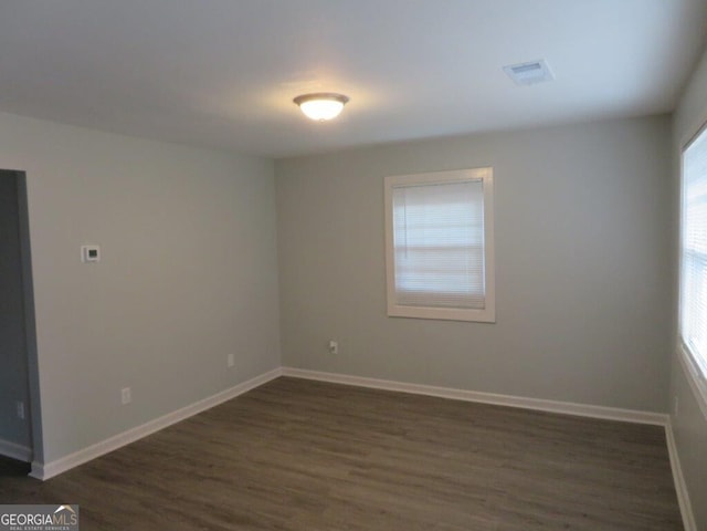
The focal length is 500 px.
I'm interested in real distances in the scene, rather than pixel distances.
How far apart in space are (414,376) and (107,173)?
3.23 meters

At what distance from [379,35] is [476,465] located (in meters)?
2.72

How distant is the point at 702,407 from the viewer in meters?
2.22

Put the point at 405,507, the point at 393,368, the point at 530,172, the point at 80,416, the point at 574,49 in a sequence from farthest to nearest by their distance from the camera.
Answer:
1. the point at 393,368
2. the point at 530,172
3. the point at 80,416
4. the point at 405,507
5. the point at 574,49

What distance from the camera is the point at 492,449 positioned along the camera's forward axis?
11.8 ft

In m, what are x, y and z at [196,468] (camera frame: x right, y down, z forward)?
(-1.07, 1.38, 3.41)

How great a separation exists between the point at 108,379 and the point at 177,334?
712 millimetres

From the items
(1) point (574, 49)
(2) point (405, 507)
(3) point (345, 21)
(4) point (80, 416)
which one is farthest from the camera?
(4) point (80, 416)

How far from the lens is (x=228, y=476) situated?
3289 mm

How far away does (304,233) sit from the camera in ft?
17.6

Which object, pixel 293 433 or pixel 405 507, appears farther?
pixel 293 433

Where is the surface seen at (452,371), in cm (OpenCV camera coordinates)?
(93, 99, 470)

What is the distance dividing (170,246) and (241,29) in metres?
2.67

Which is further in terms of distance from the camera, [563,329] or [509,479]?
[563,329]

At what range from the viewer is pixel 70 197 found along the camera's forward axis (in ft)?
11.4

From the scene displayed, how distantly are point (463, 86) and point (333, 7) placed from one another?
128 centimetres

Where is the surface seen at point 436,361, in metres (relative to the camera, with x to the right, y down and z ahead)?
(0.79, 0.91, 4.77)

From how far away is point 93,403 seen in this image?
3645 mm

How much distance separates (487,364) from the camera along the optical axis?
4.54 metres

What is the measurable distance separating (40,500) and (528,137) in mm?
4367

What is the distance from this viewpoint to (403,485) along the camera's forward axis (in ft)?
10.2

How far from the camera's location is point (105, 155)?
3.74 m

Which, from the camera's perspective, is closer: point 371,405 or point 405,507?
point 405,507
